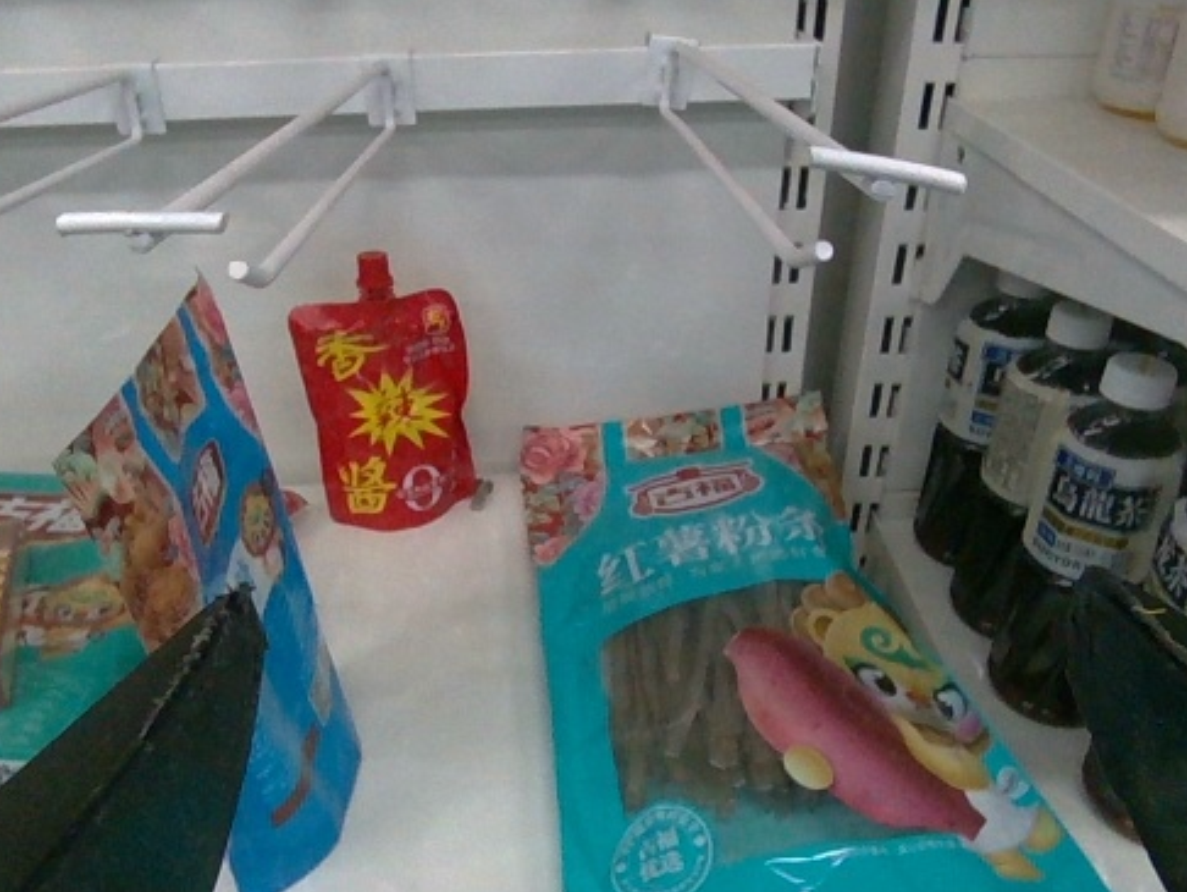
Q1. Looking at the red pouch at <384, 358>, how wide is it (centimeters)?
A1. 9.3

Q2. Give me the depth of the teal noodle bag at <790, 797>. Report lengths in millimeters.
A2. 385

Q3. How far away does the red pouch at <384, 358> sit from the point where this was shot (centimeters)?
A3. 57.0

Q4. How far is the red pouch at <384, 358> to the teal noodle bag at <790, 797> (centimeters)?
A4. 32.5

